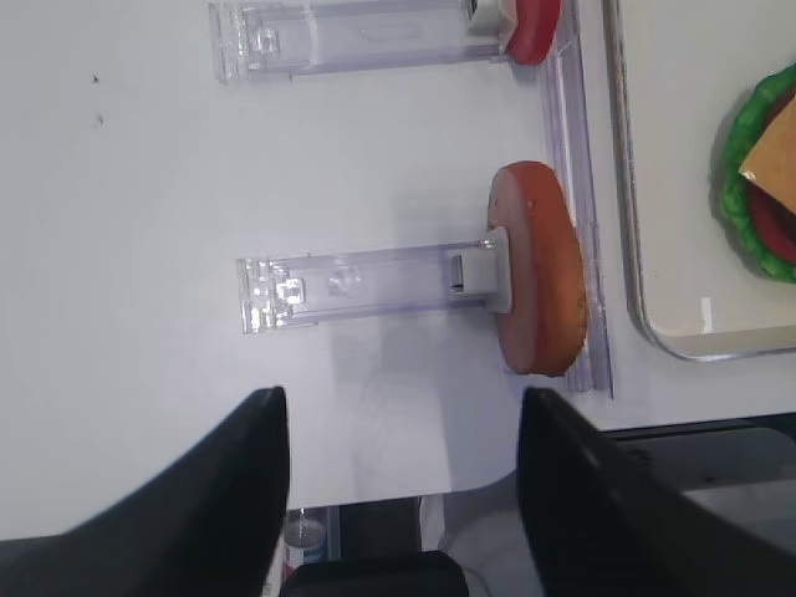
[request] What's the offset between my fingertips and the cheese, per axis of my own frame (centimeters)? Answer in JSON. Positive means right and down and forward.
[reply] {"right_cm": 16.9, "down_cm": -1.3, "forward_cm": 17.5}
